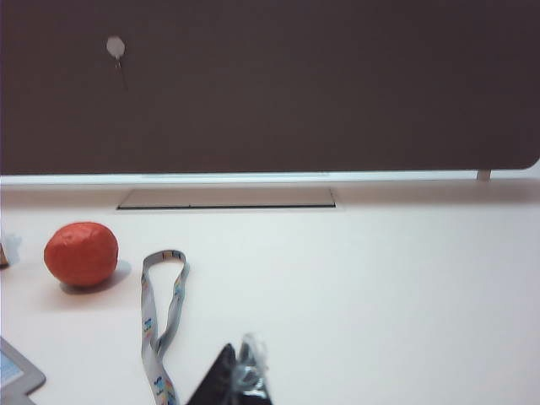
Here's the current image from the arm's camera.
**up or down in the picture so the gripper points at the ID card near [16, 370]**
Down.

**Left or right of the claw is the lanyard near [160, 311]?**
Left.

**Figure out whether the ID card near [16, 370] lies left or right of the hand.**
Left.

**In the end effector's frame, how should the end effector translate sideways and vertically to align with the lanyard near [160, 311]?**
Left 4.4 inches and down 8.6 inches.

